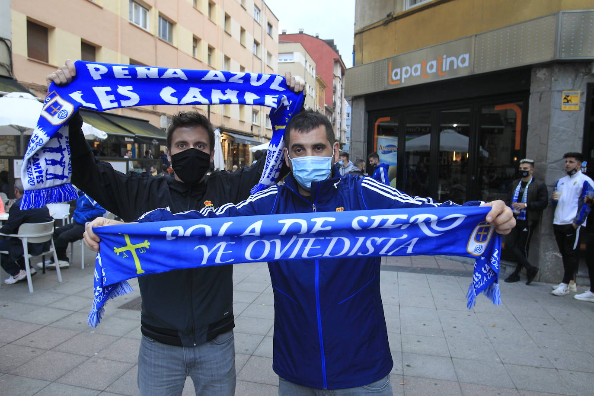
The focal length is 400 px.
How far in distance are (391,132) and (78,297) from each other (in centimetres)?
773

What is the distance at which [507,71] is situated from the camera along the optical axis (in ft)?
24.3

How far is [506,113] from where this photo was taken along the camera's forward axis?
7.70 metres

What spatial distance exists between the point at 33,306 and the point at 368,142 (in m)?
8.19

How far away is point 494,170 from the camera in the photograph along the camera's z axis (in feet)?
26.6

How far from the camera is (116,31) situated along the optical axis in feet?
59.9

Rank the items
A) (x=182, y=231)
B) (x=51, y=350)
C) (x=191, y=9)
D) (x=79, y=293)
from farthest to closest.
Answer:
(x=191, y=9) > (x=79, y=293) > (x=51, y=350) > (x=182, y=231)

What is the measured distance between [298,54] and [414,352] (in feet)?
158

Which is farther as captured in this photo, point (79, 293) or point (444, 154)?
point (444, 154)

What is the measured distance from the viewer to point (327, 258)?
190 cm

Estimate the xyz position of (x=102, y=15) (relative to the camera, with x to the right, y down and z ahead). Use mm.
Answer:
(-8476, -7948, 17422)

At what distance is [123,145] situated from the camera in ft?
60.8

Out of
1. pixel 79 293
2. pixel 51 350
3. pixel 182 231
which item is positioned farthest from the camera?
pixel 79 293

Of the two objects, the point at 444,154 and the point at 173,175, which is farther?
the point at 444,154

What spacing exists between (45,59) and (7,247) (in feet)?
38.6

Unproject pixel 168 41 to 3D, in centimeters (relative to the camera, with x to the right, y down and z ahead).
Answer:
(-744, -907, 2311)

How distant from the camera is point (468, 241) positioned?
6.49 ft

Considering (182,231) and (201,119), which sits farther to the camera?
(201,119)

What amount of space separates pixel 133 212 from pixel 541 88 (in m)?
6.93

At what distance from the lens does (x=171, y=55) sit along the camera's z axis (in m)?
22.9

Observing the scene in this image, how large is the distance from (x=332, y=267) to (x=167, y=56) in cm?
2340

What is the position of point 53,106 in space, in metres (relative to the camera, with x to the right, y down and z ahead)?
(-1.33, -0.50, 2.18)

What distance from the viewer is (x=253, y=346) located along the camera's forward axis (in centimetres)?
426
